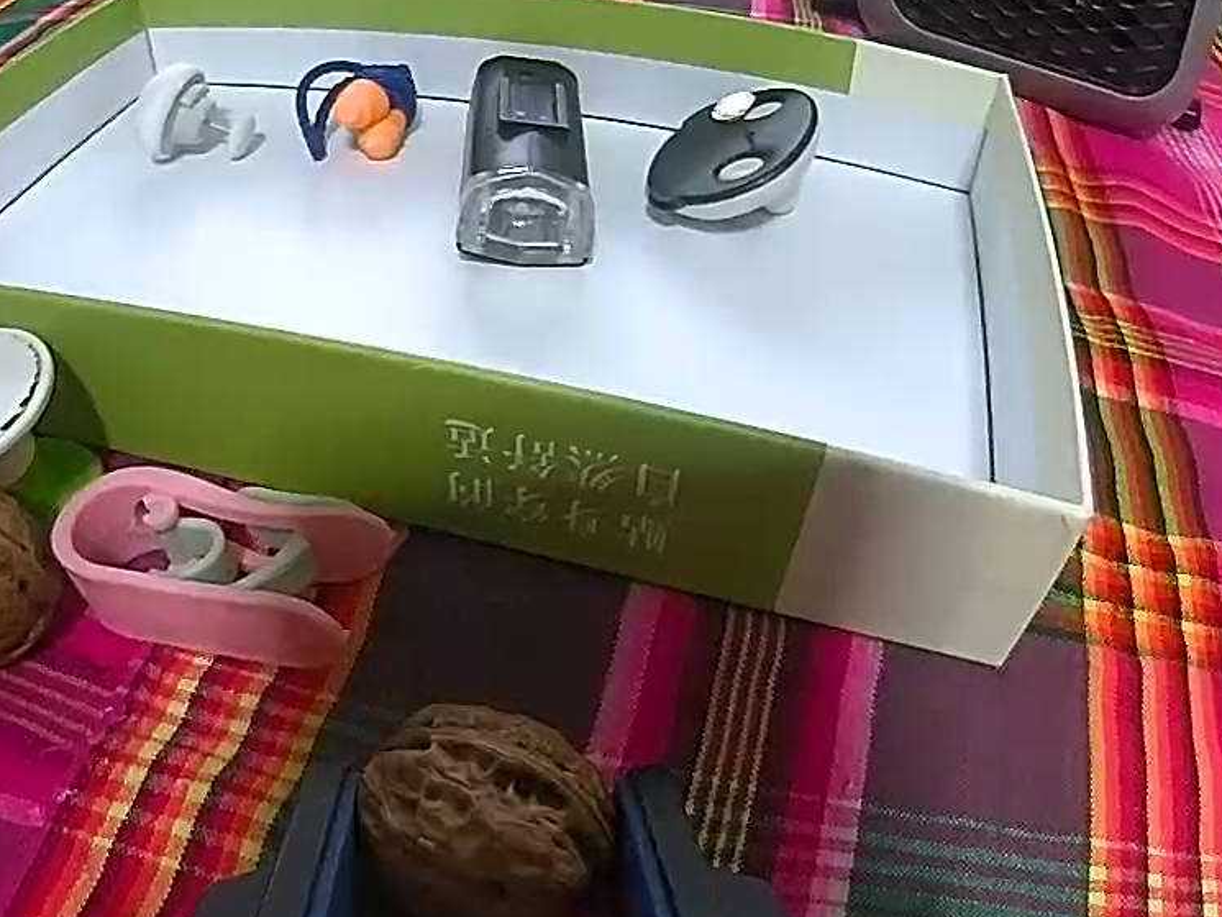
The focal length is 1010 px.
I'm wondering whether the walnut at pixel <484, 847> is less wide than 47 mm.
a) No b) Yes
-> b) Yes
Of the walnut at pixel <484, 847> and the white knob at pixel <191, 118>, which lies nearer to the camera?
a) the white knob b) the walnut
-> b) the walnut
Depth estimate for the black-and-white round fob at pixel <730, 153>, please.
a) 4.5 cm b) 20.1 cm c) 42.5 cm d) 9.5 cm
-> b) 20.1 cm
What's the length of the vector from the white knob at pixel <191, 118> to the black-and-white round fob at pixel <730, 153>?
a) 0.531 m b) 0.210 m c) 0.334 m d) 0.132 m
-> d) 0.132 m
